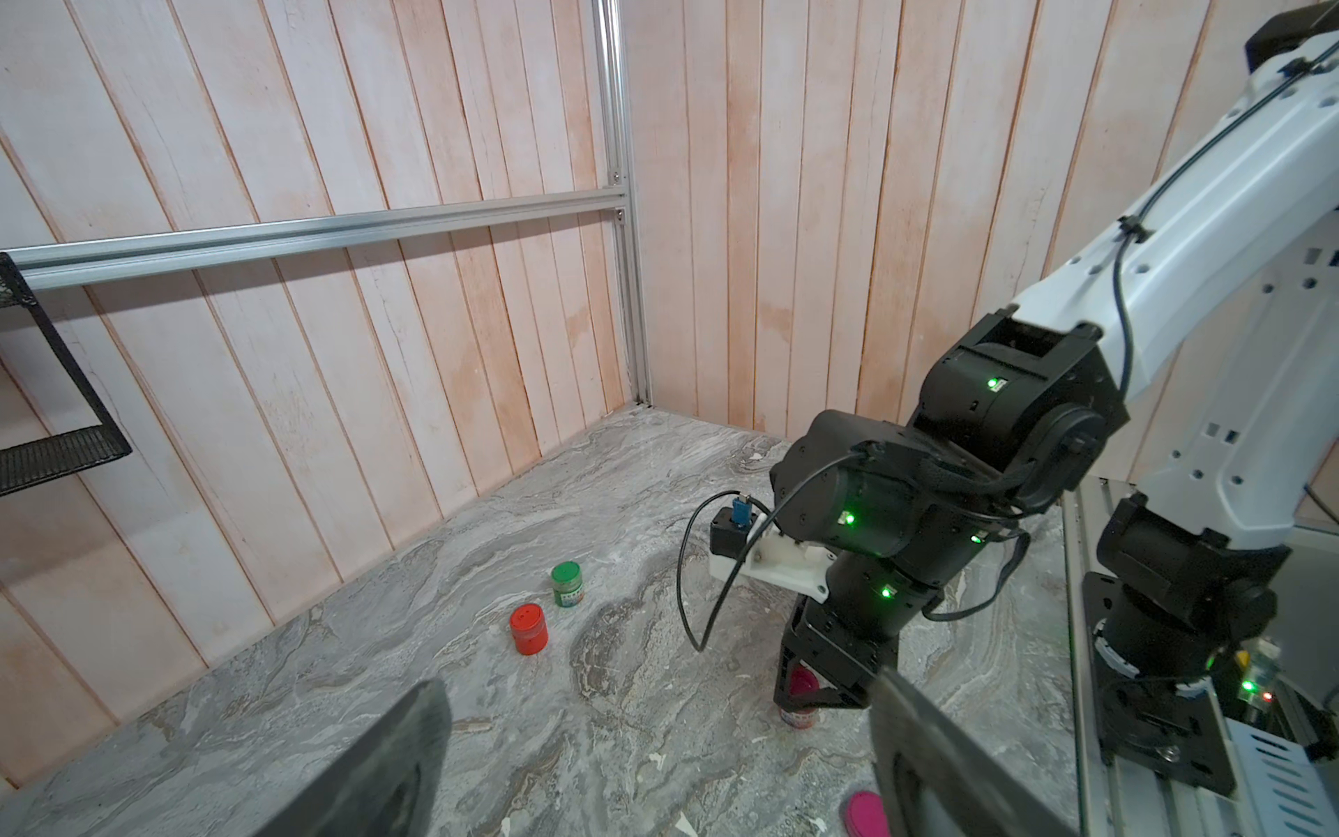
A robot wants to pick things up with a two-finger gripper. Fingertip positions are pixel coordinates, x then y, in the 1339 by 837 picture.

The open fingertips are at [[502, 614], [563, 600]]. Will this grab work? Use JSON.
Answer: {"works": false, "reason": "misses"}

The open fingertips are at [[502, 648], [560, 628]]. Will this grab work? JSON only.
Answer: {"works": true}

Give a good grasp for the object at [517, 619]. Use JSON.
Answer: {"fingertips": [[504, 649], [557, 625]]}

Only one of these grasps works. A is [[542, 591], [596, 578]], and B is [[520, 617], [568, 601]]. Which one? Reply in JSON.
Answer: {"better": "A", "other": "finger_hits_object"}

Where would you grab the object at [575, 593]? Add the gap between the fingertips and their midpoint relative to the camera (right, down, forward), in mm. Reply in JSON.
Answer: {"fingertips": [[545, 598], [592, 582]], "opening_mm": 51, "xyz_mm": [-97, 166, 514]}

